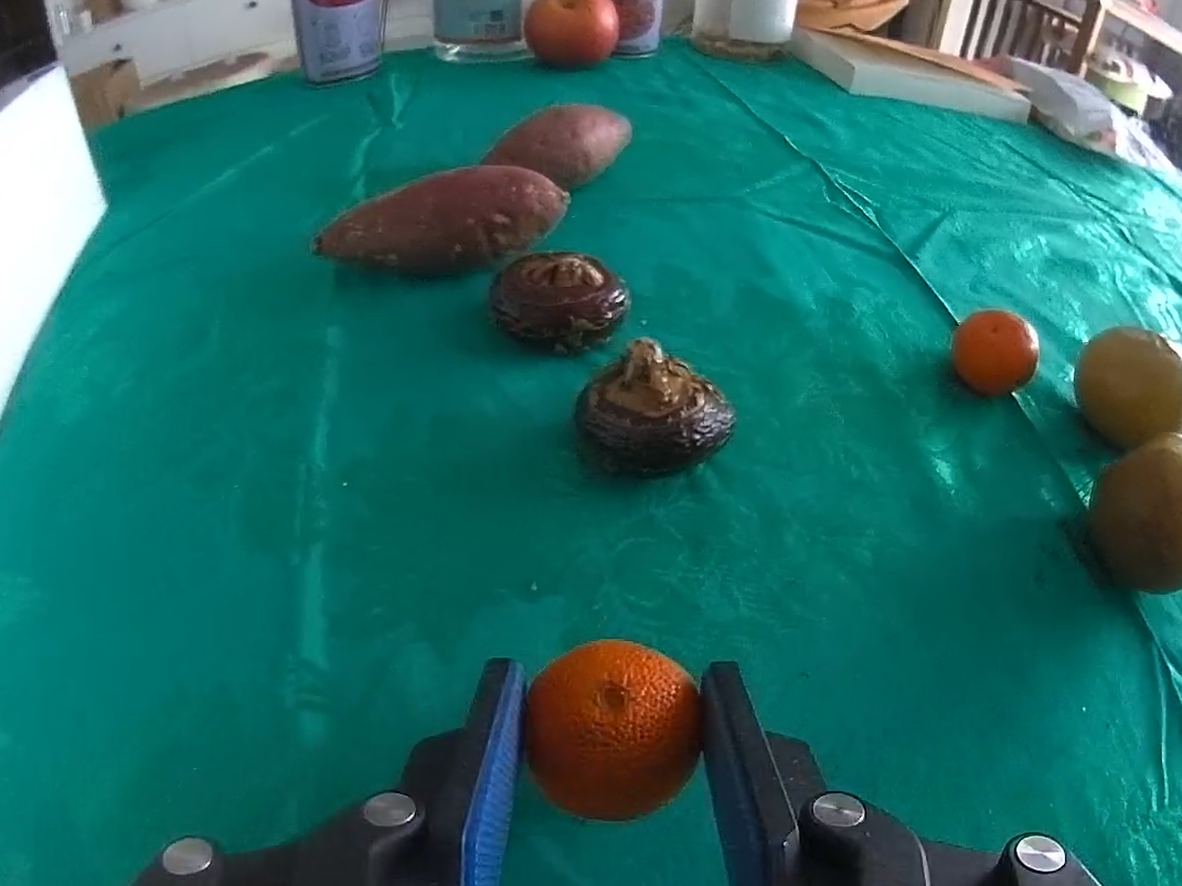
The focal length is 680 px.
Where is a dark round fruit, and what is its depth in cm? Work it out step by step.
Pixel: (551, 300)
Edges: (489, 302), (628, 302)
Size in the image = 628 - 489 = 139 px
True size: about 4.4 cm
Depth = focal length * true size / size in the image = 680 * 4.4 / 139 = 21.5 cm
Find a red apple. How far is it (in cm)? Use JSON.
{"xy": [570, 25], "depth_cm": 37.0}
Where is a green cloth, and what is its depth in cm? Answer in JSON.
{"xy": [275, 489], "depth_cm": 17.5}
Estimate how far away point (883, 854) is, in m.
0.066
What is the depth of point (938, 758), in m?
0.138
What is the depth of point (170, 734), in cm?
13.0
